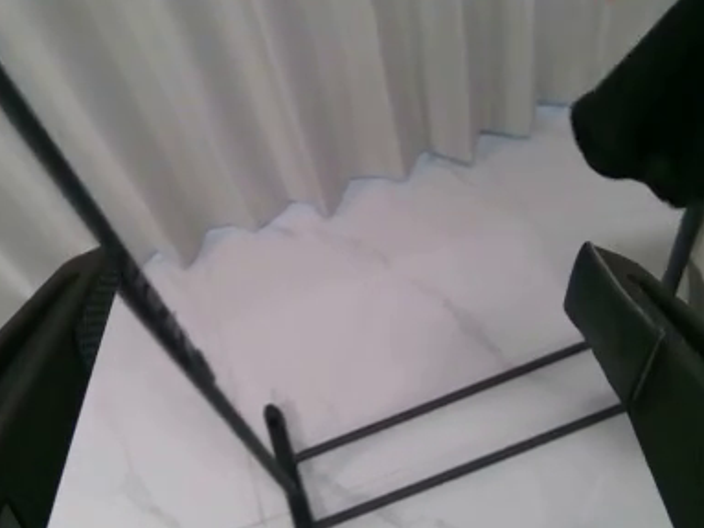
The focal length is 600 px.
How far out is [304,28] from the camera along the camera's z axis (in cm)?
126.6

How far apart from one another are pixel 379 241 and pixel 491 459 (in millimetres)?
591

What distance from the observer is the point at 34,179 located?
120.4cm

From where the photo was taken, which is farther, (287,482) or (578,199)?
(578,199)

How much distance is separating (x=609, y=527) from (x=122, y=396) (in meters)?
0.993

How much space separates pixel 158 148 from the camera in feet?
4.382

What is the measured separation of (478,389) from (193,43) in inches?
34.67

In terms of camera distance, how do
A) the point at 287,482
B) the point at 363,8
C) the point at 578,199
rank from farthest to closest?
the point at 578,199, the point at 363,8, the point at 287,482

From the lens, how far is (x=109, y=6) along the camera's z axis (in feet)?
3.455

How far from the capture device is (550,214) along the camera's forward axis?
1.451m

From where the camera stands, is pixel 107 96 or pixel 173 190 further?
pixel 173 190

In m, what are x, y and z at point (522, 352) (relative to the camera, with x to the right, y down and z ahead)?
(0.339, 0.179, 1.234)

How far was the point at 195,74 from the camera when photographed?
1.212m

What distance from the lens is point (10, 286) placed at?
55.01 inches

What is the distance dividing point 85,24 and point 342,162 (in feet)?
2.281

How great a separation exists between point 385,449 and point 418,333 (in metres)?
0.270

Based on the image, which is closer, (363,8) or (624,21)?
(363,8)

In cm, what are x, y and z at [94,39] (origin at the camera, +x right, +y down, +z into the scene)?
(-48.0, -41.8, 108.5)

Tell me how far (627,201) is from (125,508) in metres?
1.277

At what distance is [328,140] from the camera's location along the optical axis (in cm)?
148.0

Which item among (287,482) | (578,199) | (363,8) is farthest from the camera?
(578,199)

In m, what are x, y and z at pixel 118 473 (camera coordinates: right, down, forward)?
(-0.482, 0.434, 1.183)

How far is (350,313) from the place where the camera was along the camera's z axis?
1.361m
